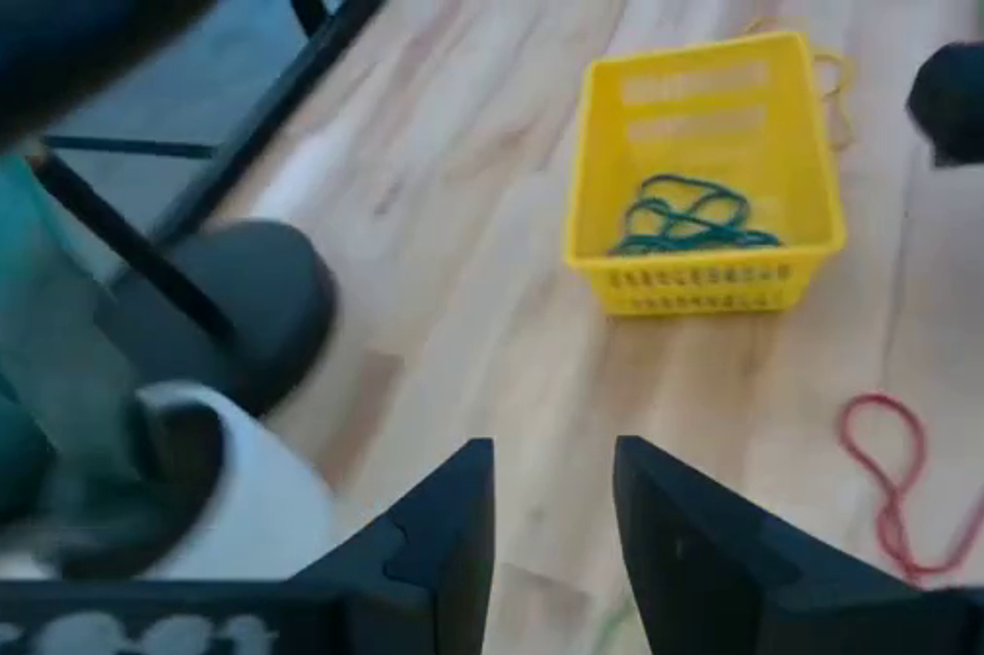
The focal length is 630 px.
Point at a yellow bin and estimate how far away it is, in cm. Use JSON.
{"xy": [702, 113], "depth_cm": 36.1}
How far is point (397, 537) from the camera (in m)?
0.070
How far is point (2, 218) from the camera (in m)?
0.187
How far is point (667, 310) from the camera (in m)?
0.308
